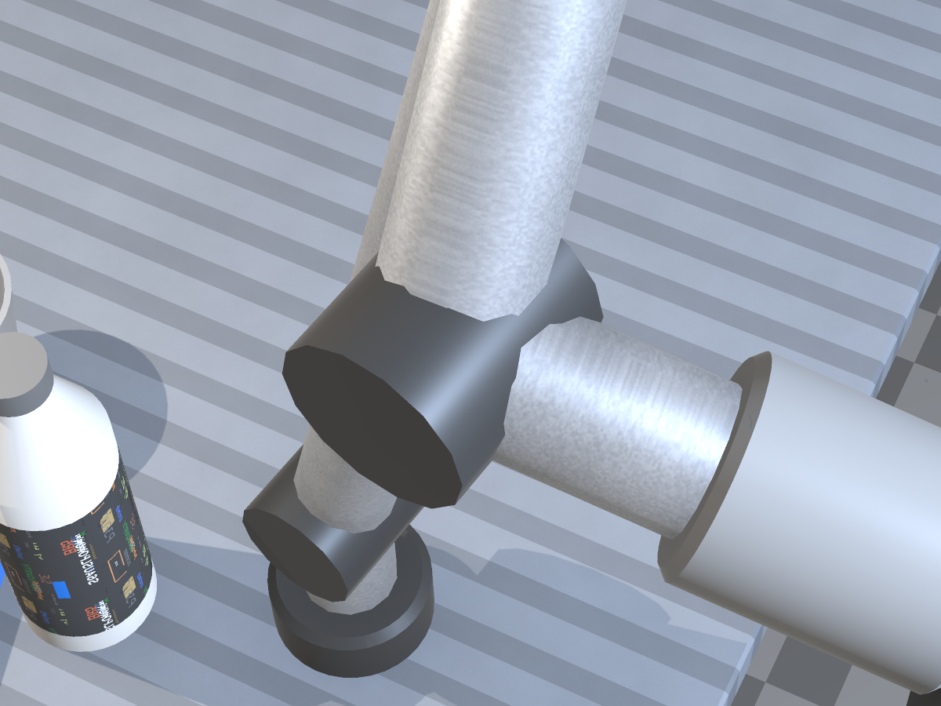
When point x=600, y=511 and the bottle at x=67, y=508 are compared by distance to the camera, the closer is the bottle at x=67, y=508.
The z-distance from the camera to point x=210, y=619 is 961 millimeters.
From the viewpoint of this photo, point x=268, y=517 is 859 millimeters away.
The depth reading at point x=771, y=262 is 1061 millimeters.
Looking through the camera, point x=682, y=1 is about 1156 millimeters away.
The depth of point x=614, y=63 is 1133 millimeters.
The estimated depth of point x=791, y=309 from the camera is 1046 millimeters.
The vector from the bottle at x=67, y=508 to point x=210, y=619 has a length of 128 millimeters.
